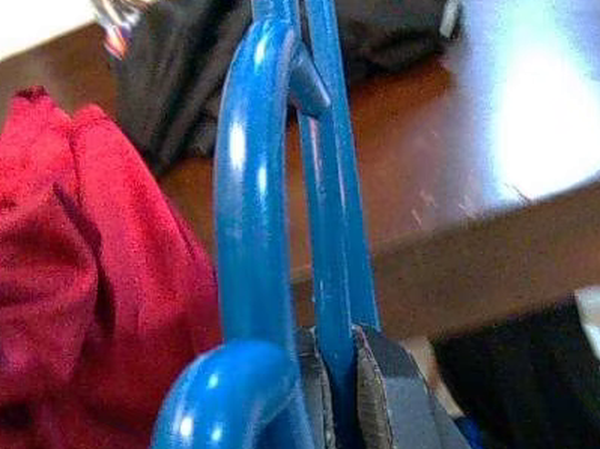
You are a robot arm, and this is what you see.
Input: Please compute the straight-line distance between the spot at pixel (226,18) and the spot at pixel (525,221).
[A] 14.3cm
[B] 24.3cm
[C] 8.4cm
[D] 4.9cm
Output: [B]
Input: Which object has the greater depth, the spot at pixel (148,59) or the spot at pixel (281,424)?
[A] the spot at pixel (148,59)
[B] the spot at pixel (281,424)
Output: [A]
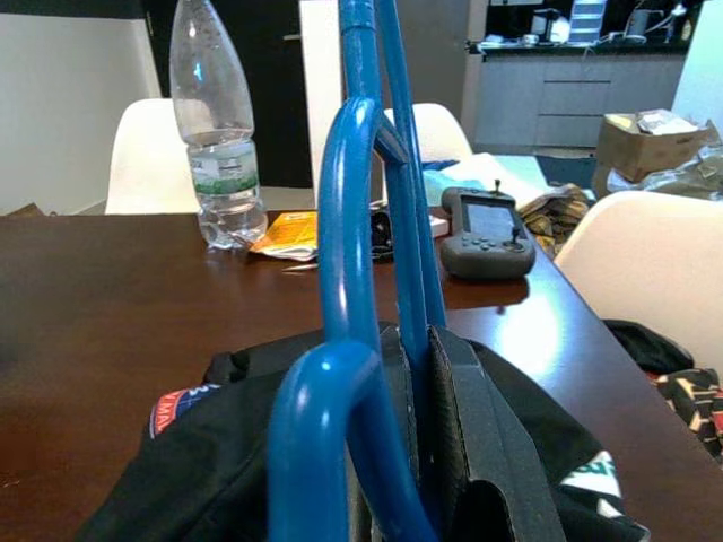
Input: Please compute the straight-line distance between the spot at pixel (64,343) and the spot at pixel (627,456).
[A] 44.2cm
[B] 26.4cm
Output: [A]
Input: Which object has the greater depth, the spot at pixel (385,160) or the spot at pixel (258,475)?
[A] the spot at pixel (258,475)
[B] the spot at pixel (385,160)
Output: [A]
